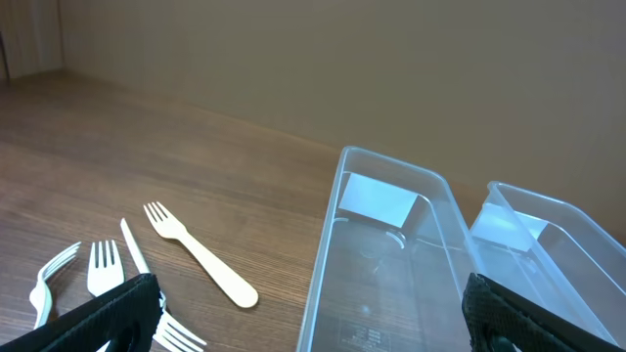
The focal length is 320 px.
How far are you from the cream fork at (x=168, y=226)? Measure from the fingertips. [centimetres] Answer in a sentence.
Measured from the fingertips, the cream fork at (x=168, y=226) is 28.2 centimetres away.

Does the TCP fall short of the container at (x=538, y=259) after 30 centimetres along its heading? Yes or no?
No.

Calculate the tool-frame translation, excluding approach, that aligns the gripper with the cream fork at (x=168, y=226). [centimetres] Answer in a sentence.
To line the gripper up with the cream fork at (x=168, y=226) in its own frame, it should move 15.2 centimetres to the left and 12.1 centimetres down.

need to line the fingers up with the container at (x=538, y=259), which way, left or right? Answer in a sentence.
Measured against the claw, the container at (x=538, y=259) lies right.

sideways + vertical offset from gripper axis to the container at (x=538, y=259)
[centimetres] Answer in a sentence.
To center the container at (x=538, y=259) on the tool axis, the gripper moves 23.7 centimetres to the right and 15.2 centimetres down.

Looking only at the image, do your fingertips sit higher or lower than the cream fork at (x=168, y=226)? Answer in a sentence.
The fingertips are lower in the image.

